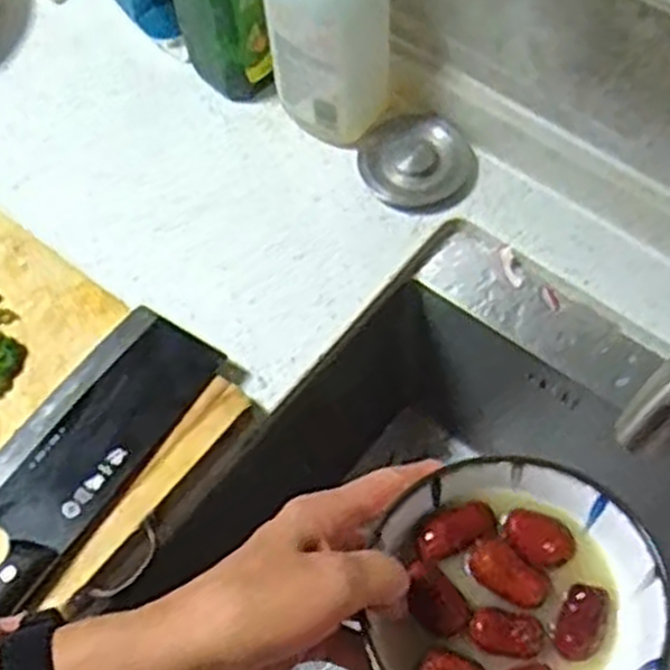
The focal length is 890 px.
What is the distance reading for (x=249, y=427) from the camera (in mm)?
611

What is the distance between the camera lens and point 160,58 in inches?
30.46

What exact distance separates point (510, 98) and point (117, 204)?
305 millimetres

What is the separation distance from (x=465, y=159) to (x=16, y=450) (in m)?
0.39

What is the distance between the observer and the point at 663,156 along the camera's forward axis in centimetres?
62.5

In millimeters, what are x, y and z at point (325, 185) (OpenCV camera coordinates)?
(-7, -109, 712)

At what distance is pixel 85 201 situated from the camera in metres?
0.72

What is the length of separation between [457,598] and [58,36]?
1.979ft

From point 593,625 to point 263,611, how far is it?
0.17m

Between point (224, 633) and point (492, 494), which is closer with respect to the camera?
point (224, 633)

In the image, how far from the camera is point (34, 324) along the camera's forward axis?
2.103 ft

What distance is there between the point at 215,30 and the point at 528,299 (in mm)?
307

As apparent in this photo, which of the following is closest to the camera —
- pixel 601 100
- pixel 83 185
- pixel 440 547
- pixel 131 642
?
pixel 131 642

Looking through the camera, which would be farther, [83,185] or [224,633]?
[83,185]

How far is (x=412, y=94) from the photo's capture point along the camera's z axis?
73.1cm

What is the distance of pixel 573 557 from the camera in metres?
0.42

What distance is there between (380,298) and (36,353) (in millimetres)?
247

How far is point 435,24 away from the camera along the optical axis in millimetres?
685

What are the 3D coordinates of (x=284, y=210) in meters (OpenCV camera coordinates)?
(-0.039, -0.090, 0.707)

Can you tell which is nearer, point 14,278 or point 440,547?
point 440,547

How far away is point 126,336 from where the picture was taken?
0.63 metres

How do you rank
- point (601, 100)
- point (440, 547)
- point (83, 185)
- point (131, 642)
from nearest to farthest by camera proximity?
point (131, 642) → point (440, 547) → point (601, 100) → point (83, 185)

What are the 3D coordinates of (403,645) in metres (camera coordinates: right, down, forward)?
(0.032, 0.145, 0.395)
